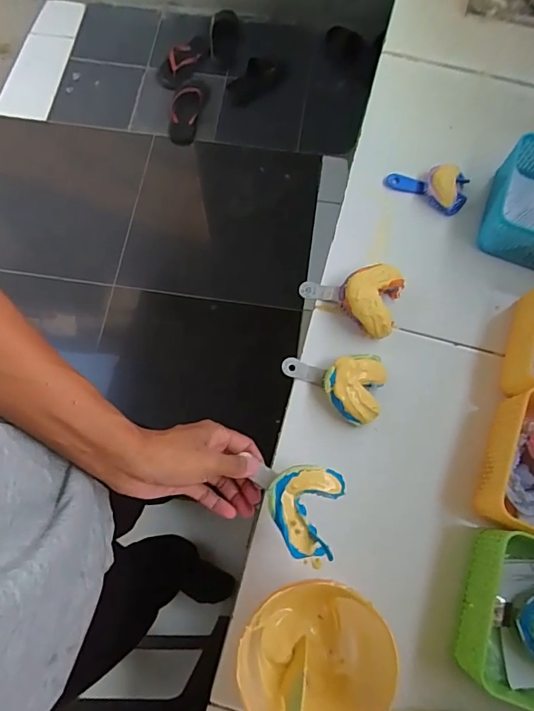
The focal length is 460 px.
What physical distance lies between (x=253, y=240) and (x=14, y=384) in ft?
4.017

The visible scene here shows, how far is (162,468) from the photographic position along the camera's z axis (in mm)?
374

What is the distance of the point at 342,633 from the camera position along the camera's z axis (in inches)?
16.38

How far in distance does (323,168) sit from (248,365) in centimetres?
69.6

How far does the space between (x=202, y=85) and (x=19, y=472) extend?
1.725 meters

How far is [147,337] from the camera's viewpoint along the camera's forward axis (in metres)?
1.562

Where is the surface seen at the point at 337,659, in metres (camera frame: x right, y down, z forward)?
(0.062, 0.270, 0.411)

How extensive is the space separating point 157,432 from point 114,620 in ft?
2.136

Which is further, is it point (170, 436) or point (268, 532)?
point (268, 532)

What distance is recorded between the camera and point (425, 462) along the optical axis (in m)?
0.494

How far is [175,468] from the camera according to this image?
0.376m

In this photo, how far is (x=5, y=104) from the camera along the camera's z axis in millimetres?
1614

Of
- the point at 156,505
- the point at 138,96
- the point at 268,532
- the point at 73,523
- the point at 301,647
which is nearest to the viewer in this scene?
the point at 73,523

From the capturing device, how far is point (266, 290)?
1.433 meters

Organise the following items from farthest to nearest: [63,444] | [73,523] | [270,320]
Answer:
[270,320], [63,444], [73,523]

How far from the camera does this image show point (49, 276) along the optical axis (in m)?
1.436

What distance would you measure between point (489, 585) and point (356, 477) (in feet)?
0.506

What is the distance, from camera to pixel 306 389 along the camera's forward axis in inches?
19.96

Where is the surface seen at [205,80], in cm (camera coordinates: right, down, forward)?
(-22.2, -98.9, 166.7)

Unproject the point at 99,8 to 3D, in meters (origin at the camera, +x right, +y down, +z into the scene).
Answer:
(-0.648, -1.342, 1.791)

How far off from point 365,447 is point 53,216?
145.6 cm

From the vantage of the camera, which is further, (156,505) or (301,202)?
(301,202)
